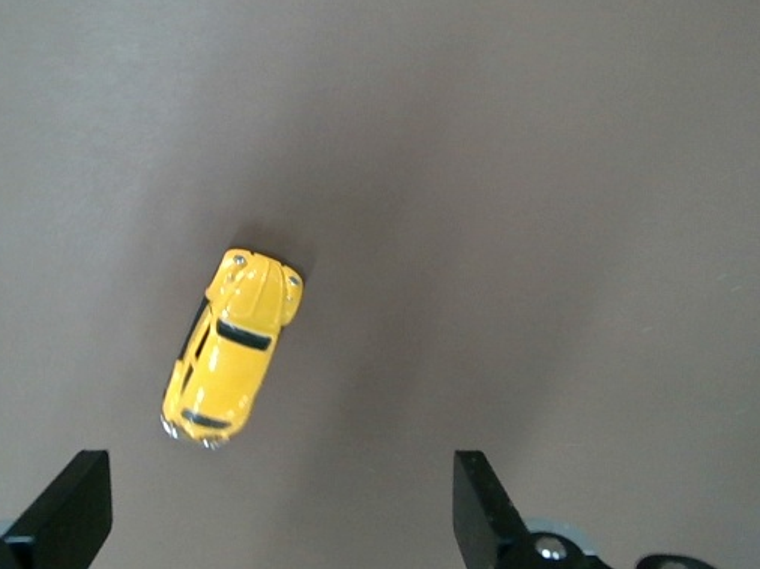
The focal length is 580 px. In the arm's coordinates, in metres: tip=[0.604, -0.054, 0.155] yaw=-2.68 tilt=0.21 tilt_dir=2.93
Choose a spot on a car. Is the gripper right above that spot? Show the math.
Car: at (230, 346)
Going straight down, the gripper lands at: (255, 303)
Gap right in the image: about -0.013 m
Gap up in the image: about -0.020 m
Image right, in the arm's axes = (cos(yaw), sin(yaw)) = (cos(-2.68), sin(-2.68)) = (-0.895, -0.445)
Image up, in the arm's axes = (-sin(yaw), cos(yaw)) = (0.445, -0.895)
Move = gap right * image right + gap up * image up = -0.013 * (-0.895, -0.445) + (-0.020) * (0.445, -0.895) = (0.003, 0.024) m
New position = tip + move = (0.604, -0.054) + (0.003, 0.024) = (0.607, -0.030) m
Distance to move = sqrt(0.003^2 + 0.024^2) = 0.024 m
Lined up (within 0.02 m)? 0.024 >= 0.02, so no
